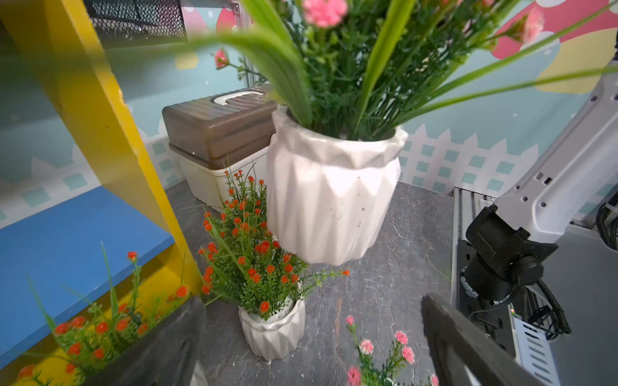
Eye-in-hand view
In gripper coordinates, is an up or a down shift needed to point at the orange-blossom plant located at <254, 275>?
down

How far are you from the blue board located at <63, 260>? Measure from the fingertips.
12.6 inches

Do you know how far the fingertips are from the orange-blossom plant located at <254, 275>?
5.2 inches

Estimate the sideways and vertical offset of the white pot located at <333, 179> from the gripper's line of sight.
right 0.4 inches, up 1.9 inches

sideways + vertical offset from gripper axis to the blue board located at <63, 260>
left 11.1 inches, down 3.6 inches

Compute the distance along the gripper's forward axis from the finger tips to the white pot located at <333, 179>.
0.8 inches

